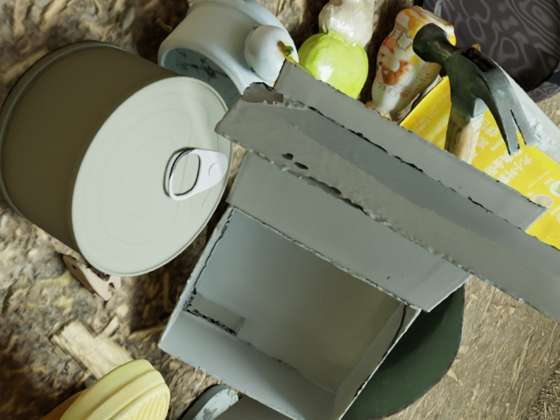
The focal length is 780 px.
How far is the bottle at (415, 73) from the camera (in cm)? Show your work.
Edge pixels: (434, 13), (383, 115)
Physical size ≈ 11.0 cm
Apparent size = √((434 − 383)² + (115 − 13)²) = 114 px
Depth = focal length × physical size / apparent size = 780 × 11.0 / 114 = 75.3 cm
